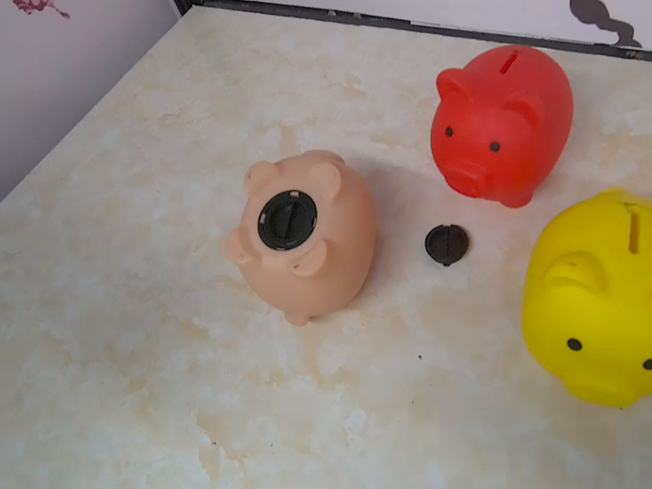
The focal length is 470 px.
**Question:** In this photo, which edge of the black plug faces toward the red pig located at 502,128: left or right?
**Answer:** right

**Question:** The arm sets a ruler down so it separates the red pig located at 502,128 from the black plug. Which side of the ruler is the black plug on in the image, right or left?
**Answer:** left

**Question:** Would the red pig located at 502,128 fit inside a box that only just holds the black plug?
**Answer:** no

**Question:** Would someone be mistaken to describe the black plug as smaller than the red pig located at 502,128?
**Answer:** no

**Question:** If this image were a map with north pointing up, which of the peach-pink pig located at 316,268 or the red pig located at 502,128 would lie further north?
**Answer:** the red pig

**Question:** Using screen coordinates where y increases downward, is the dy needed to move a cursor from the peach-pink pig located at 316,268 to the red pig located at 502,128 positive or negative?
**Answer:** negative

